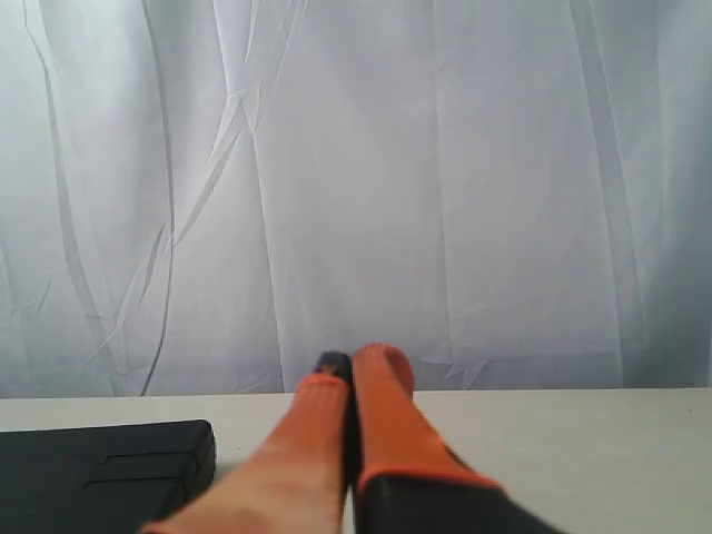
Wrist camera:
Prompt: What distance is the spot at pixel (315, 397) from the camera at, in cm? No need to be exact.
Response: approximately 9 centimeters

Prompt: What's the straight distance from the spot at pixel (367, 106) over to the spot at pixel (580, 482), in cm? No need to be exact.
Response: approximately 49 centimeters

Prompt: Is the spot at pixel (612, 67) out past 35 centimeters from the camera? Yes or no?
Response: yes

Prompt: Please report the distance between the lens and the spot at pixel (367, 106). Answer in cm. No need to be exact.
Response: approximately 72 centimeters

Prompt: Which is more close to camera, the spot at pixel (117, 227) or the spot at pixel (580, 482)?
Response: the spot at pixel (580, 482)

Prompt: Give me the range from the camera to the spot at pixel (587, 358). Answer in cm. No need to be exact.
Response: approximately 75 centimeters

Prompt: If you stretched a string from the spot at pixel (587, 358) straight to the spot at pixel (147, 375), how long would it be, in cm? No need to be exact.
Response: approximately 63 centimeters

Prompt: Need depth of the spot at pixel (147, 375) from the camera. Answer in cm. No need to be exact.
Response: approximately 83 centimeters

